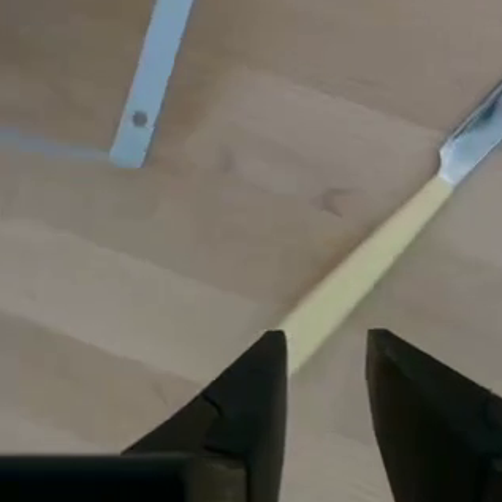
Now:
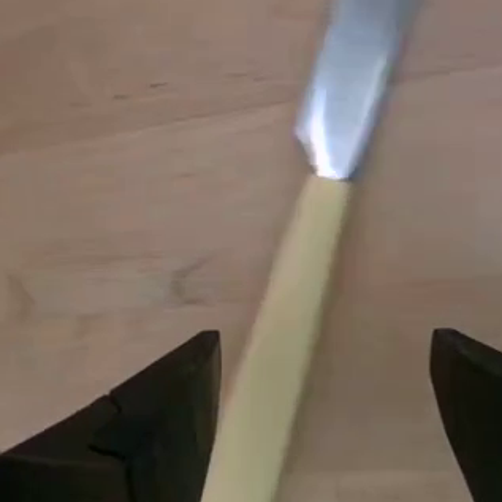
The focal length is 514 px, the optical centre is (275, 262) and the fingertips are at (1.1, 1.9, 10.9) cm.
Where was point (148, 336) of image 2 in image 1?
[295, 217]
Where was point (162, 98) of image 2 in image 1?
[375, 93]
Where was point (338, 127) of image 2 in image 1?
[462, 158]
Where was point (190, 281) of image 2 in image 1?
[336, 199]
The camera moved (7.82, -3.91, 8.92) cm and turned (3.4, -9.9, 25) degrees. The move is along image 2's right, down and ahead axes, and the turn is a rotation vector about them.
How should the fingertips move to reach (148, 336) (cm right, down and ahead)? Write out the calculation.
Same point in image 1: (295, 217)
Lens distortion: small
Without the rotation = (295, 217) rotated by (-3.4, 9.9, -25) degrees = (368, 223)
Disparity in x = 368 - 148 = 220 px
Pixels from centre = 368 - 275 = 93 px
Depth = (focal length * move right - pixels from centre * move ahead) / disparity = (514 * 7.82 - 93 * 8.92) / 220 = (4019.48 - 829.56) / 220 = 3189.92 / 220 = 14.5 cm
Right of the camera = (x - centre x) * depth / focal length = (148 - 275) * 14.5 / 514 = -3.6 cm
Down from the camera = (y - centre y) * depth / focal length = (336 - 262) * 14.5 / 514 = 2.1 cm
From the fingertips = (right, down, depth) - fingertips = (-3.6, 2.1, 14.5) - (1.1, 1.9, 10.9) = (-4.7, 0.2, 3.6) cm
Between the fingers? no
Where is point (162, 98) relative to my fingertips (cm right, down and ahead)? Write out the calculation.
Same point in image 1: (375, 93)
Lens distortion: small
Without the rotation = (375, 93) rotated by (-3.4, 9.9, -25) degrees = (388, 74)
Disparity in x = 388 - 162 = 226 px
Pixels from centre = 388 - 275 = 113 px
Depth = (focal length * move right - pixels from centre * move ahead) / disparity = (514 * 7.82 - 113 * 8.92) / 226 = (4019.48 - 1007.96) / 226 = 3011.52 / 226 = 13.3 cm
Right of the camera = (x - centre x) * depth / focal length = (162 - 275) * 13.3 / 514 = -2.9 cm
Down from the camera = (y - centre y) * depth / focal length = (98 - 262) * 13.3 / 514 = -4.2 cm
From the fingertips = (right, down, depth) - fingertips = (-2.9, -4.2, 13.3) - (1.1, 1.9, 10.9) = (-4.0, -6.1, 2.4) cm
Between the fingers? no
